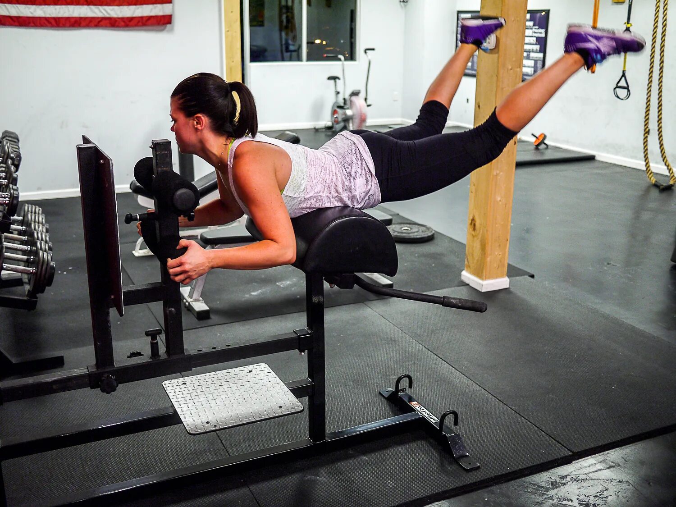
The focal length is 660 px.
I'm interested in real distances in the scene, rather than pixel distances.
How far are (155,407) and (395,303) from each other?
1.47 m

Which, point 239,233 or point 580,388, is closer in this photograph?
point 580,388

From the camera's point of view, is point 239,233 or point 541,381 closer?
point 541,381

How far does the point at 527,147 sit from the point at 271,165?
23.4ft

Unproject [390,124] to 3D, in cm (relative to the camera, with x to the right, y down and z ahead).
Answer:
(80, -198, 1009)

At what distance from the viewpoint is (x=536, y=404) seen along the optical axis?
8.09ft

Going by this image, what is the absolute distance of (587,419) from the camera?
236 centimetres

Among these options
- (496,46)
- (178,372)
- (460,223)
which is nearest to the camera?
(178,372)

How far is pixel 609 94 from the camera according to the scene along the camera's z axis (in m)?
7.24

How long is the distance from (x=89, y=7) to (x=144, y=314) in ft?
10.2

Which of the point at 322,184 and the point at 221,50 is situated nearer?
the point at 322,184

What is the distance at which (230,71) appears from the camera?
4.05m

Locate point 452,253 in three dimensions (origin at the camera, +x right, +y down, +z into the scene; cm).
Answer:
(75, 0, 430)

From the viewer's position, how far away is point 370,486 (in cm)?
200

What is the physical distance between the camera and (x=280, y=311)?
332cm

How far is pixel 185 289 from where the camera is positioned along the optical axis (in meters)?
3.49

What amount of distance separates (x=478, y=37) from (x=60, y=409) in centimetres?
201

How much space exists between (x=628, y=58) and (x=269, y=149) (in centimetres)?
635

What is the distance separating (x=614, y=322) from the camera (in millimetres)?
3209

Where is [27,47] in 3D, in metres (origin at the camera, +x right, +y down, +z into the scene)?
(-2.43, -1.61, 5.14)

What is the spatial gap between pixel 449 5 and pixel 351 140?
842cm

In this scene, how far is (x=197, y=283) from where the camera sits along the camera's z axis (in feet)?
10.9

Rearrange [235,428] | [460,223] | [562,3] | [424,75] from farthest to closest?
[424,75]
[562,3]
[460,223]
[235,428]
